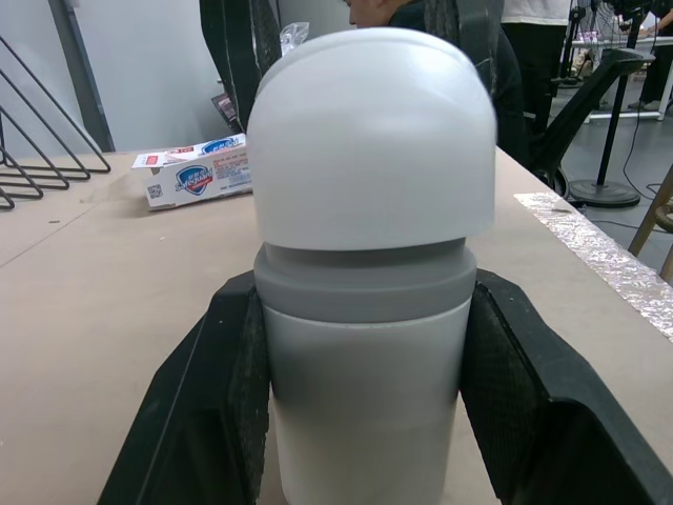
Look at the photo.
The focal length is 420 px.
Camera distance of the case at 368,274? Round it. Around 7 cm.
Camera-to-point 416,340 range? Round it. Roughly 7 cm from the viewpoint.
what depth is point 372,143 at
Round it. The camera is 6 cm from point 372,143.
What margin of depth does the soap pack at 195,175 have over point 569,294? Round it. Around 13 cm, I think.
What distance is point 350,160 from the camera at? Round it. About 6 cm.
